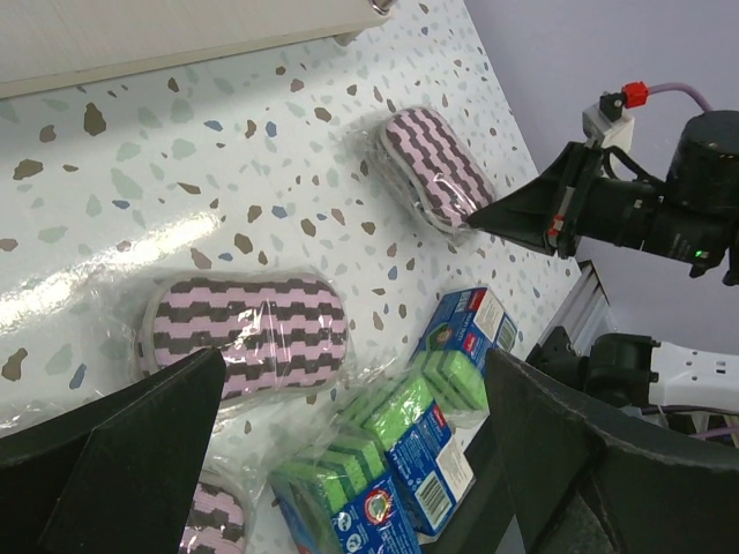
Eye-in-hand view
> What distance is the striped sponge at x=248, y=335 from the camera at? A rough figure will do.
0.31 metres.
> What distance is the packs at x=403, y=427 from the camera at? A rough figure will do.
0.38 metres.
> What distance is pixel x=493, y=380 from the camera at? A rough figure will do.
0.14 metres.
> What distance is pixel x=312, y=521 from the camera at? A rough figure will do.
0.32 metres.
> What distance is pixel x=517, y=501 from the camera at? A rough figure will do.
0.11 metres.
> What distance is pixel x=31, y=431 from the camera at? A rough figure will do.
0.08 metres.
